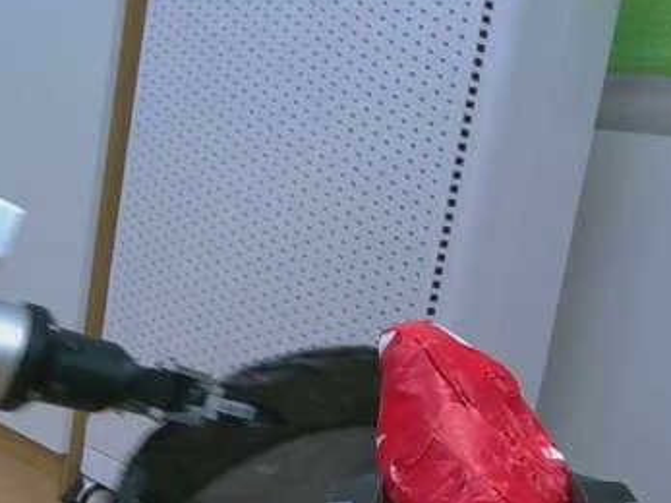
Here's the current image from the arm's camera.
camera depth of the surface at [463, 151]:
75.7 cm
the surface at [341, 146] z distance from camera:
84.8 cm
the surface at [16, 153] camera distance:
121.4 cm
lens-to-surface at [298, 271] distance:
87.4 cm
3D distance between the surface at [613, 2] and the surface at [213, 391]:
70.7 cm
